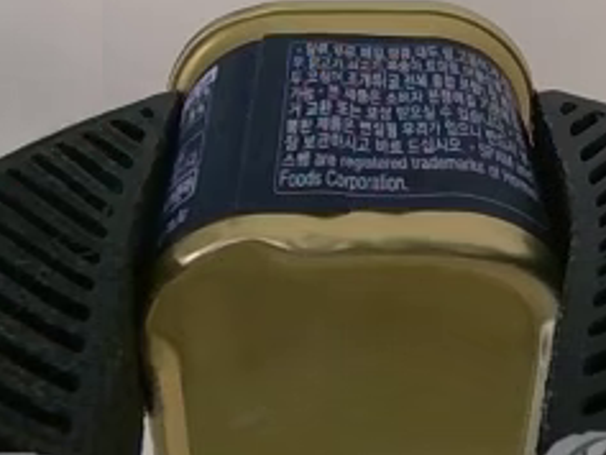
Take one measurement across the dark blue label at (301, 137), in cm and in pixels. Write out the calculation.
True size ≈ 3.8 cm
Edge pixels: (178, 140), (525, 133)
Apparent size = √((525 − 178)² + (140 − 133)²) = 347 px
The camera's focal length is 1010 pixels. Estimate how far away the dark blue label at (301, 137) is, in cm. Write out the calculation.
Depth = focal length × true size ÷ apparent size = 1010 × 3.8 ÷ 347 = 11.1 cm
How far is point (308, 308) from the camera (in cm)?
9.8
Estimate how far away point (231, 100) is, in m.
0.110
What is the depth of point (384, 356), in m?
0.101
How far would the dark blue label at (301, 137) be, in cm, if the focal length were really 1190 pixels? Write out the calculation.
Depth = focal length × true size ÷ apparent size = 1190 × 3.8 ÷ 347 = 13.0 cm
